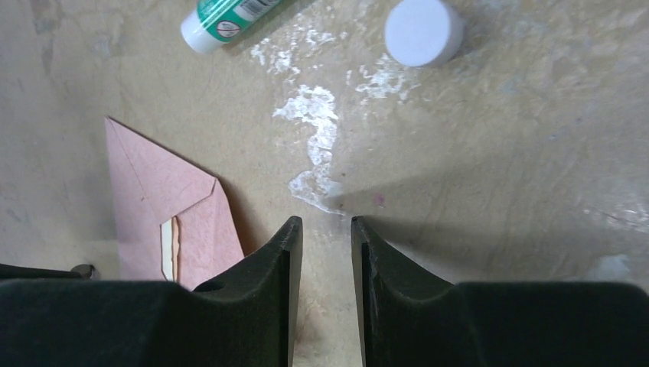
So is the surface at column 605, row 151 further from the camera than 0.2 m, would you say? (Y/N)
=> N
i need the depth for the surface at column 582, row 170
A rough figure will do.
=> 0.10 m
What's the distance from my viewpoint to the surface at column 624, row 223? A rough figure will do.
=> 0.10 m
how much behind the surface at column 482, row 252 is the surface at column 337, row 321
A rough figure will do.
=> 0.05 m
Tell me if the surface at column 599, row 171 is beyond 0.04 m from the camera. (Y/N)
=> Y
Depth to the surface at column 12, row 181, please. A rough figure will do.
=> 0.37 m
